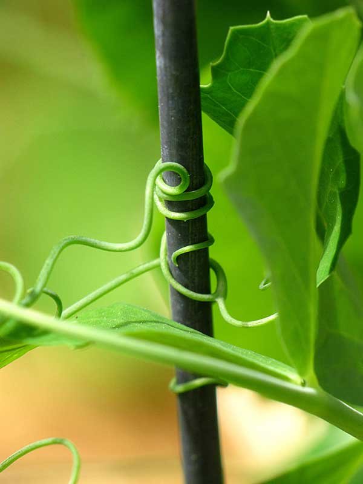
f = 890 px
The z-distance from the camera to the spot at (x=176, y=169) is 14.1 cm.
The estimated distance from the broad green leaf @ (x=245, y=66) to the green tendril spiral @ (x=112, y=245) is 3.8 cm.
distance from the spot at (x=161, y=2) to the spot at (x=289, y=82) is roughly 2.9 cm
